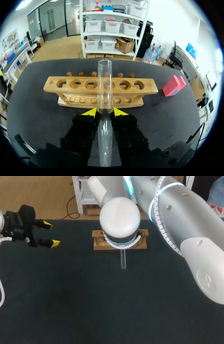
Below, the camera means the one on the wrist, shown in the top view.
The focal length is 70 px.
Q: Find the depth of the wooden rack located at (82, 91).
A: 118 millimetres
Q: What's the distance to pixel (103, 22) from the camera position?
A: 1087 millimetres
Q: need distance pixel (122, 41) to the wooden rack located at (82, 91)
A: 1403 millimetres
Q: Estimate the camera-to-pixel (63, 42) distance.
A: 2172 millimetres
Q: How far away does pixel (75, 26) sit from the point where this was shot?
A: 2261 millimetres
